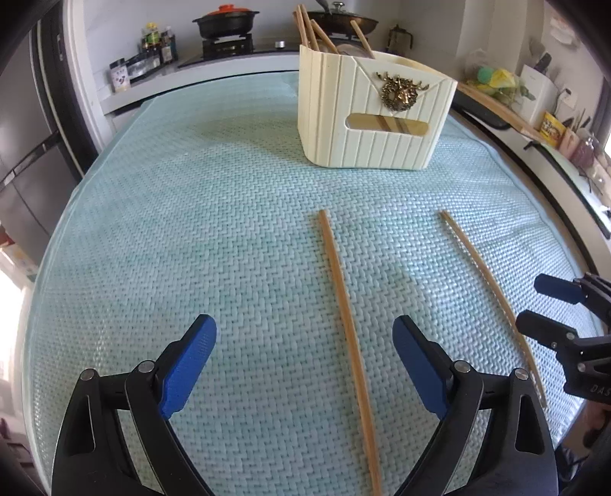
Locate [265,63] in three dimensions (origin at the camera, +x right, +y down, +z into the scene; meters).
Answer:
(-0.104, -0.511, 0.480)

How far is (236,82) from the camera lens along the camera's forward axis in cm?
45.9

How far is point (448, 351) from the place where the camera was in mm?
131

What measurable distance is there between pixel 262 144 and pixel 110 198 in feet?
0.685

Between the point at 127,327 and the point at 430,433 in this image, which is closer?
the point at 430,433

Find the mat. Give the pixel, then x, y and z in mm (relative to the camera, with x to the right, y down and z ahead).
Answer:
(191, 229), at (-98, -20, 189)

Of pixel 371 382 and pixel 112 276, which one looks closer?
pixel 371 382

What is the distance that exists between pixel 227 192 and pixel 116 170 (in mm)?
212

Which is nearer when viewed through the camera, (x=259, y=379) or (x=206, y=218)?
(x=259, y=379)

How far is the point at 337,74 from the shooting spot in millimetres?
157

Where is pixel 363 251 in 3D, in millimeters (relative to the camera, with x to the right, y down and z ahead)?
(47, -1, 181)

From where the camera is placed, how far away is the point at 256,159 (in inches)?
9.82

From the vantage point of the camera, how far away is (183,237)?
0.184 m

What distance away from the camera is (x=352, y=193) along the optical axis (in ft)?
0.708

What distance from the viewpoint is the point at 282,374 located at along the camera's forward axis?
12.7cm

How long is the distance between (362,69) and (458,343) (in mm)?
231

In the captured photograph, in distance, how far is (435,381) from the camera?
6.5 centimetres

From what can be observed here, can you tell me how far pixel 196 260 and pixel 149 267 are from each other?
0.044m
